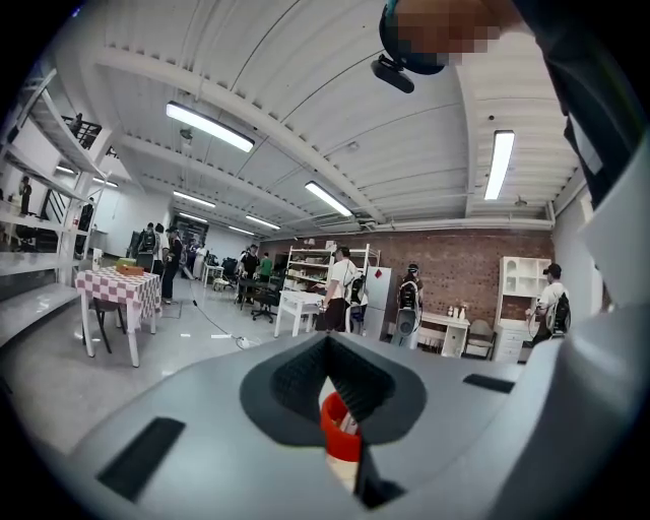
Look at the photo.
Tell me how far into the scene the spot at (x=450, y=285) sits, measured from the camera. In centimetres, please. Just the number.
249

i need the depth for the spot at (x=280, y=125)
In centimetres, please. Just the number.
148

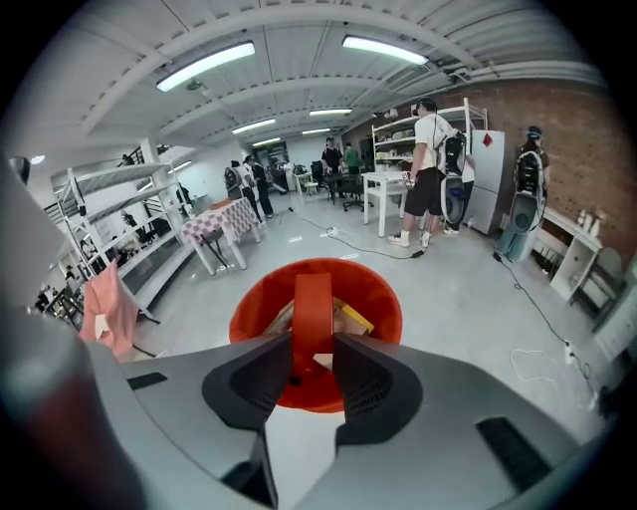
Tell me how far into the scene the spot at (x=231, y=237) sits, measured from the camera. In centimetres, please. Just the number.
148

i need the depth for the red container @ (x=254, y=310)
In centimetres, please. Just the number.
19

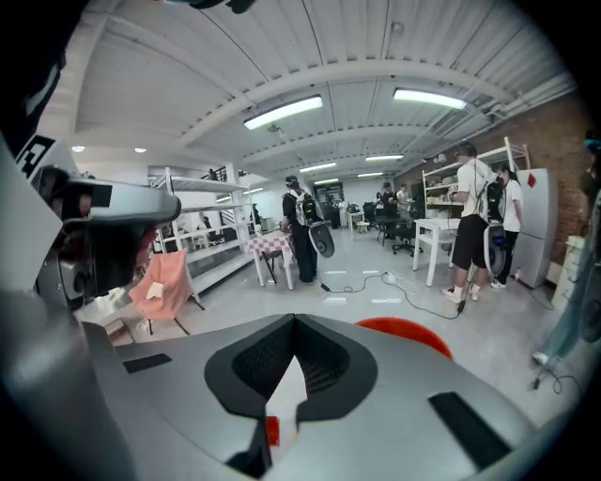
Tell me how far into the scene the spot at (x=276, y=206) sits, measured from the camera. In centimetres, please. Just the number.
565

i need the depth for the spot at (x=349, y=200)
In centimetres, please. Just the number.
550

